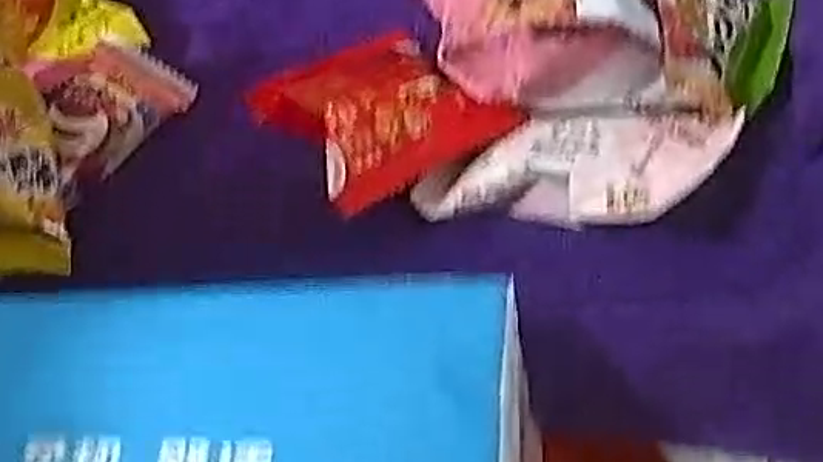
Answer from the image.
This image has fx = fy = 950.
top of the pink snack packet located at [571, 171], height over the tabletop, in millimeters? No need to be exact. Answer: 28 mm
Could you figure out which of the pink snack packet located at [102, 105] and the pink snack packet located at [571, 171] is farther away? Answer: The pink snack packet located at [102, 105]
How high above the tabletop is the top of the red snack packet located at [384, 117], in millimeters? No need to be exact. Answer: 32 mm
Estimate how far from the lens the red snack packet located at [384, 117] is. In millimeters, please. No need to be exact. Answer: 241 mm
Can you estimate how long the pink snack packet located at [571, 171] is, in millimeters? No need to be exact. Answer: 74 mm
